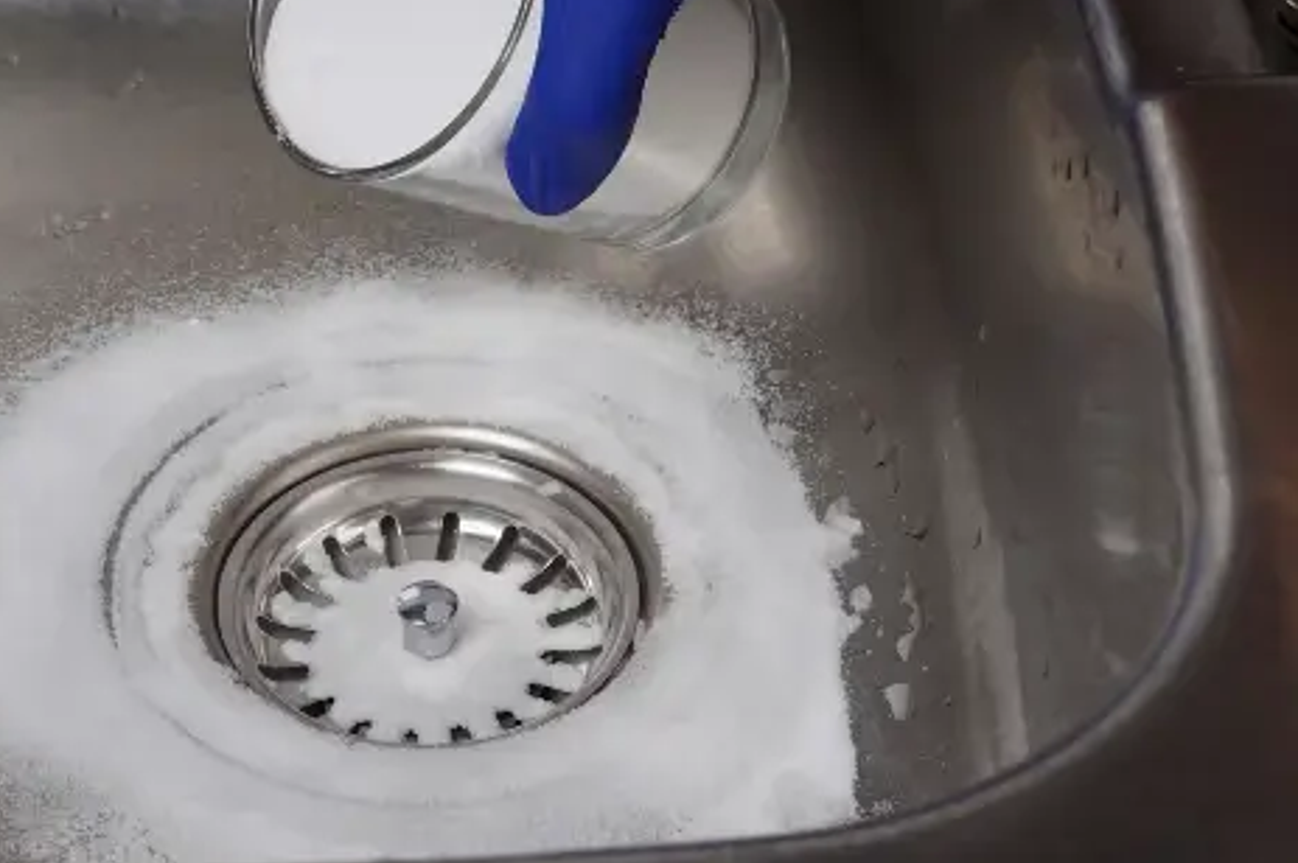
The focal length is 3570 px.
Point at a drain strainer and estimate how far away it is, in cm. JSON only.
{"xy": [430, 589], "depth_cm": 71.6}
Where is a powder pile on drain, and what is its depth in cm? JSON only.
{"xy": [225, 766], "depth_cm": 66.7}
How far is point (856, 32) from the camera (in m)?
0.765
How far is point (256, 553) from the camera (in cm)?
72.2
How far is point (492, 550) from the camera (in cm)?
72.6
